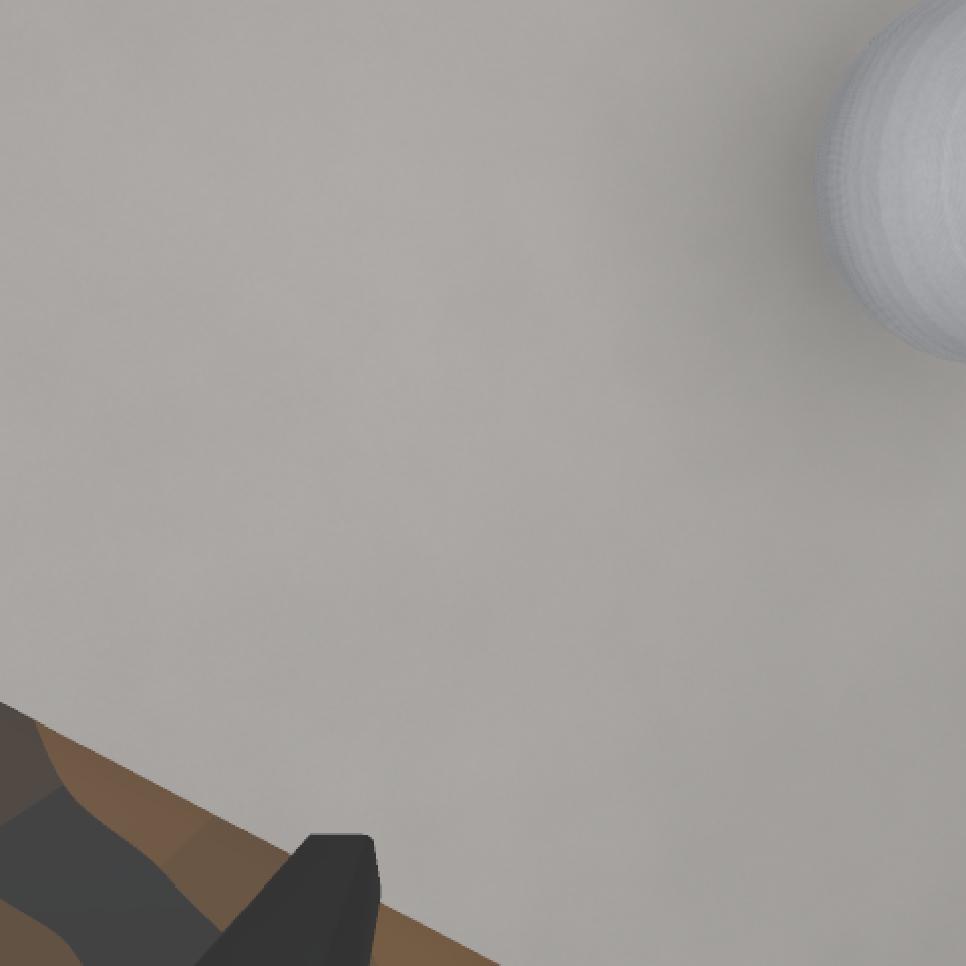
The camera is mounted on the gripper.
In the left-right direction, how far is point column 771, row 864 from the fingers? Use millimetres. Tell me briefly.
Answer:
That's 12 mm right.
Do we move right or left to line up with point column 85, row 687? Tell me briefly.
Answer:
Easy: left.
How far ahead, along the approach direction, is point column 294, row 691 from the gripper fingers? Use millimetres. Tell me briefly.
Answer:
59 mm ahead.
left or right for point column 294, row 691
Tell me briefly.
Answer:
I'd say left.
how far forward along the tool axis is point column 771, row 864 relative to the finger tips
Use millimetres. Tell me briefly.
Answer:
I'd say 68 mm.
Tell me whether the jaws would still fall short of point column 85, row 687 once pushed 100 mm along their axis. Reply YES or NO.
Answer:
NO
